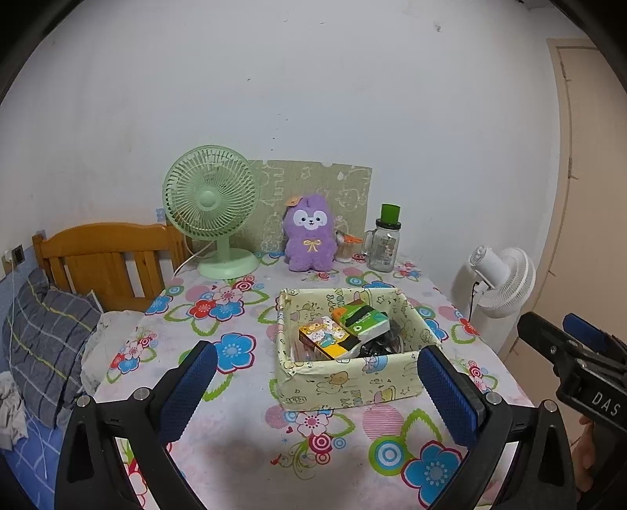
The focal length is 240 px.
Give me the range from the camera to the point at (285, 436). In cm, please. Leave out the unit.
23.9
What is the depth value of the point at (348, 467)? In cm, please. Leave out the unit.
20.5
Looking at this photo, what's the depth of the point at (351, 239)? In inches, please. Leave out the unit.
26.1
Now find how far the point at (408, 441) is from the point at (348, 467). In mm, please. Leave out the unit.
84
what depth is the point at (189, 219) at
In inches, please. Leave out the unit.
18.1
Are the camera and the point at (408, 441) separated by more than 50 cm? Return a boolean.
False
